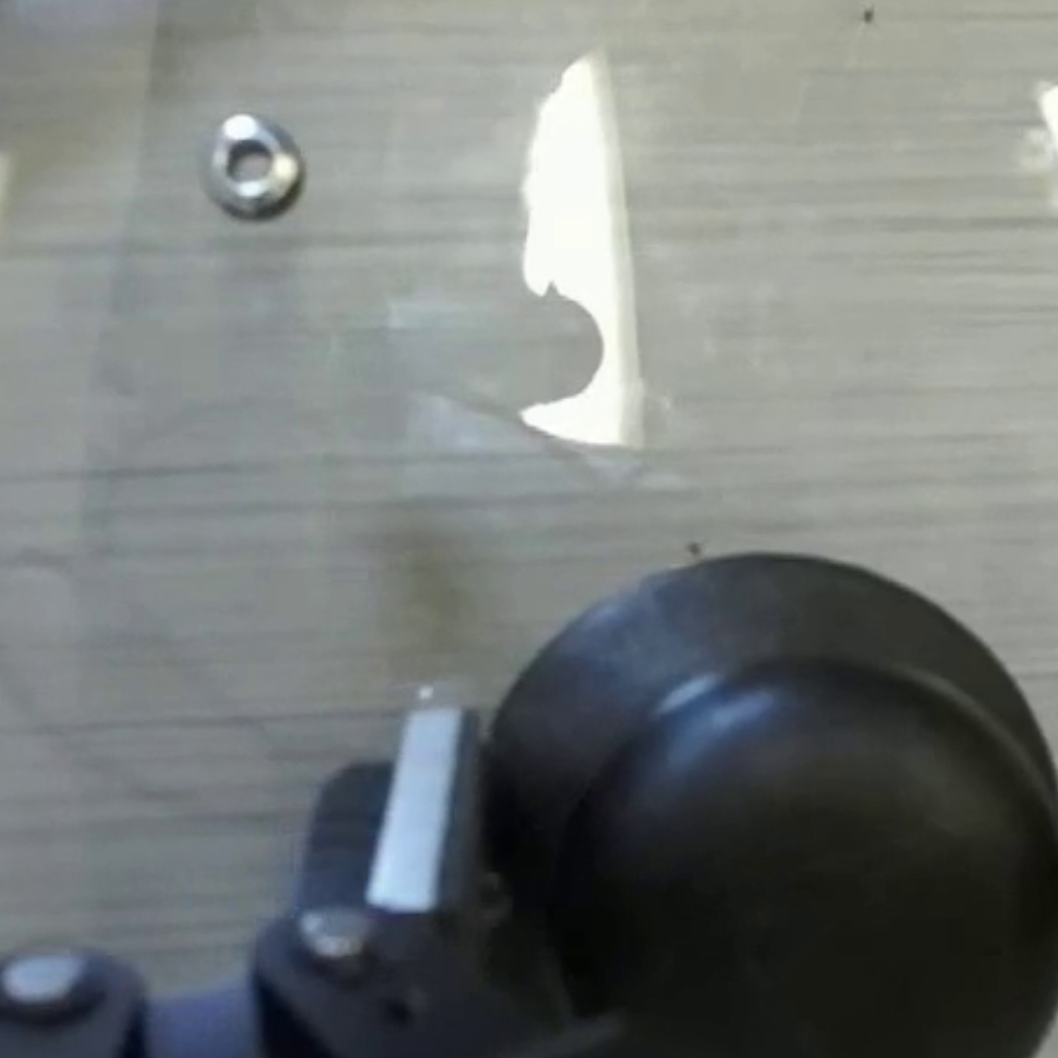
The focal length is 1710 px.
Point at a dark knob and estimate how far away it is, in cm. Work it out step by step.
Position in the image: (837, 861)
Edges: (541, 653), (1052, 1017)
Size in pixels = sqrt((1052 - 541)**2 + (1017 - 653)**2) = 627 px
Real size ~ 6.0 cm
Distance from the camera = focal length * real size / size in pixels = 1710 * 6.0 / 627 = 16.4 cm
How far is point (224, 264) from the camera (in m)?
0.193
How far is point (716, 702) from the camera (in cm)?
15.7
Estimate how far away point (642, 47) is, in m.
0.194
